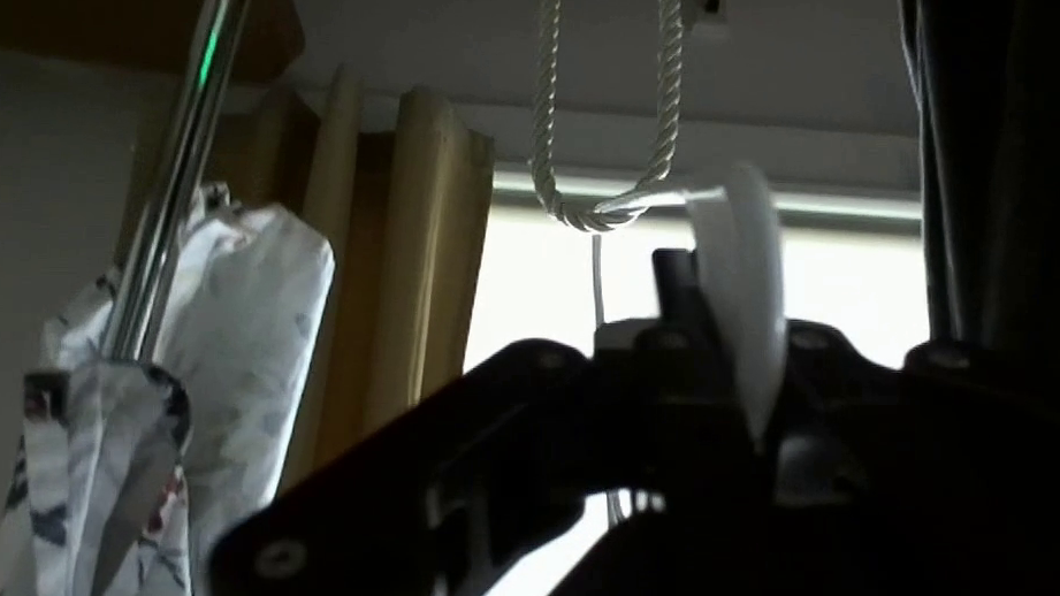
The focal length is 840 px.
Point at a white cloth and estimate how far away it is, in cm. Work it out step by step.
Position in the image: (152, 449)
Endpoints: (26, 390), (282, 456)
Apparent size = sqrt((282 - 26)^2 + (456 - 390)^2) = 264 px
True size: about 12.3 cm
Distance = focal length * true size / apparent size = 840 * 12.3 / 264 = 39.1 cm
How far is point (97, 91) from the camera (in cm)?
158.8
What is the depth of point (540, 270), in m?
1.41
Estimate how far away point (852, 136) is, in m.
1.57
